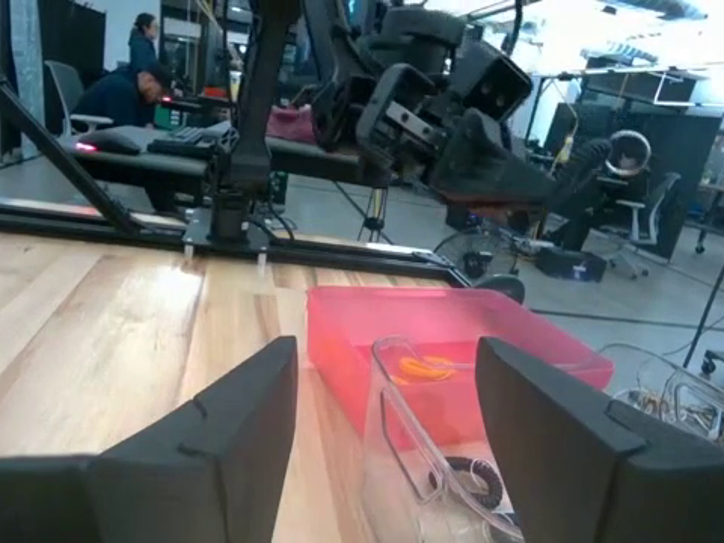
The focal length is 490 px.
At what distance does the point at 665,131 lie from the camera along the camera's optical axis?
4842 millimetres

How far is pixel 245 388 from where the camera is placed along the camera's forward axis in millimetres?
77

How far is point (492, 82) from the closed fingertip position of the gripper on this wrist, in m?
0.31

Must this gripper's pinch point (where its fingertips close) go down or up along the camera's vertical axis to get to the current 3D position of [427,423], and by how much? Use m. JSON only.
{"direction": "down", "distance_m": 0.105}

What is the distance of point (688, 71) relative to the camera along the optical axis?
15.384ft

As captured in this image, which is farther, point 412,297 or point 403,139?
point 412,297

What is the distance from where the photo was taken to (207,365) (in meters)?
0.45

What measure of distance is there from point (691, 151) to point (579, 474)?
19.070 ft

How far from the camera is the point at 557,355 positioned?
0.52 meters

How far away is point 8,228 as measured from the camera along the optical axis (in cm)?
65.5

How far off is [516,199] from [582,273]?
4.49 m

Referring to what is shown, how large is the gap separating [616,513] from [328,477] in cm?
31.5

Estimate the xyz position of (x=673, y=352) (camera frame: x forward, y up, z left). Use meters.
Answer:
(3.138, -0.512, -1.973)

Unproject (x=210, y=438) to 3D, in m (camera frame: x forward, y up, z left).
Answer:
(0.061, -0.021, 0.019)

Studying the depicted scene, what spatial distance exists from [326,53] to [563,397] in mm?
475

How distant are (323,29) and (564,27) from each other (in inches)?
206.96

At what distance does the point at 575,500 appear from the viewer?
0.07 m

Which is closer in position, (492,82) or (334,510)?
(334,510)

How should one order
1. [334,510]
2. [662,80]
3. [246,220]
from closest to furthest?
1. [334,510]
2. [246,220]
3. [662,80]

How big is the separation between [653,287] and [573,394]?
5249 mm

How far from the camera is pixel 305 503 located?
323 mm

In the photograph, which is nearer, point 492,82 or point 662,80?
point 492,82

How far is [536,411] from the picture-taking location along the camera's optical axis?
8.0 centimetres

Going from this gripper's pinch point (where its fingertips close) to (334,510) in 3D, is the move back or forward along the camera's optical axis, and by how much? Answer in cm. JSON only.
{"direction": "forward", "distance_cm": 21.4}

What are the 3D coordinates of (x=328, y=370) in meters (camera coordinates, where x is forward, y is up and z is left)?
(0.466, -0.094, 0.033)

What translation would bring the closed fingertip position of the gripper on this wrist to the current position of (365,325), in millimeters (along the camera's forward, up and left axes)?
(455, -43, 3)

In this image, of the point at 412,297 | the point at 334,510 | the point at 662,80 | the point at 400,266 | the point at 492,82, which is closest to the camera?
the point at 334,510
